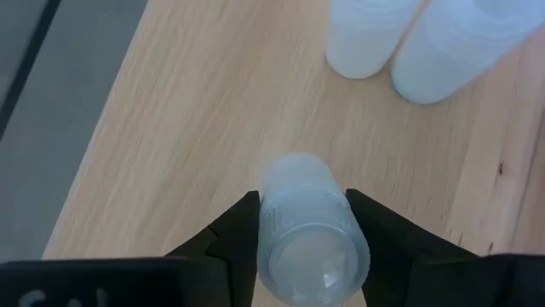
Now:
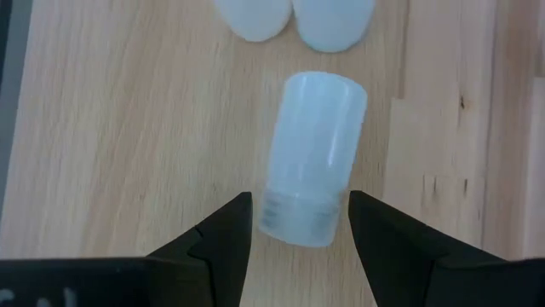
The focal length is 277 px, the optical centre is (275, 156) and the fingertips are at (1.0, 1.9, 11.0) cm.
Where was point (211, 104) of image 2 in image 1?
[296, 123]
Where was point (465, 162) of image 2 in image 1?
[493, 227]
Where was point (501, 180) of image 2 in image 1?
[528, 252]
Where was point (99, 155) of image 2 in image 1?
[177, 147]
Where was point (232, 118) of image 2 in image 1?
[313, 141]
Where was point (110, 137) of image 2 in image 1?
[192, 133]
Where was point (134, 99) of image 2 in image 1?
[222, 103]
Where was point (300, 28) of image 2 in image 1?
[394, 75]
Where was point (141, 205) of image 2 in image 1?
[208, 203]
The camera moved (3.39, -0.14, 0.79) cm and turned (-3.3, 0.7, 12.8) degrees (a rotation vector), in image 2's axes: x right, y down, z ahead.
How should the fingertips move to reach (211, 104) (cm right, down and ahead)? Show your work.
Match in image 1: (296, 123)
Lens distortion: small
Corrected for the turn = (296, 123) rotated by (3.3, -0.7, -12.8) degrees = (283, 103)
Parallax in x = 283 − 211 = 72 px
Pixels from centre = 283 − 275 = 8 px
Depth = (focal length × move right − pixels from centre × move ahead) ÷ parallax = (277 × 3.39 − 8 × 0.79) ÷ 72 = (939.03 − 6.32) ÷ 72 = 932.71 ÷ 72 = 13.0 cm
Right of the camera = (x − centre x) × depth ÷ focal length = (211 − 275) × 13.0 ÷ 277 = -3.0 cm
Down from the camera = (y − centre y) × depth ÷ focal length = (104 − 156) × 13.0 ÷ 277 = -2.4 cm
From the fingertips = (right, down, depth) − fingertips = (-3.0, -2.4, 13.0) − (1.0, 1.9, 11.0) = (-4.0, -4.3, 2.0) cm
Would closing now pinch that exact spot? no
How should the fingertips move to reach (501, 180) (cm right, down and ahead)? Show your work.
Match in image 1: (528, 252)
Lens distortion: small
Corrected for the turn = (528, 252) rotated by (3.3, -0.7, -12.8) degrees = (532, 177)
Parallax in x = 532 − 501 = 31 px
Pixels from centre = 532 − 275 = 257 px
Depth = (focal length × move right − pixels from centre × move ahead) ÷ parallax = (277 × 3.39 − 257 × 0.79) ÷ 31 = (939.03 − 203.03) ÷ 31 = 736 ÷ 31 = 23.7 cm
Right of the camera ≈ 19.7 cm
Down from the camera ≈ 2.1 cm
From the fingertips = (right, down, depth) − fingertips = (19.7, 2.1, 23.7) − (1.0, 1.9, 11.0) = (18.7, 0.2, 12.7) cm
Would closing now pinch that exact spot? no
